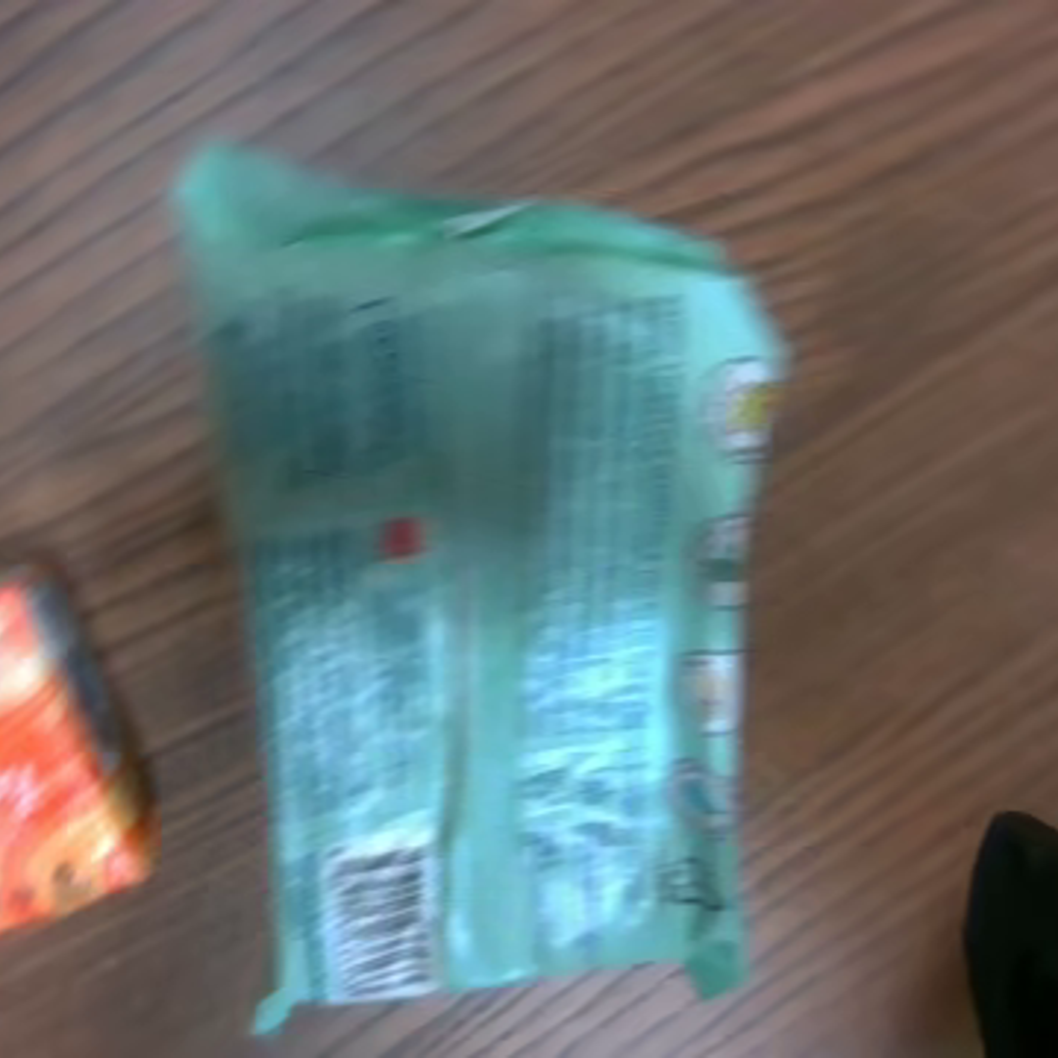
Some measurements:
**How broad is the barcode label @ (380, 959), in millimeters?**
15

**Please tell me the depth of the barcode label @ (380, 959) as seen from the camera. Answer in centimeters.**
14

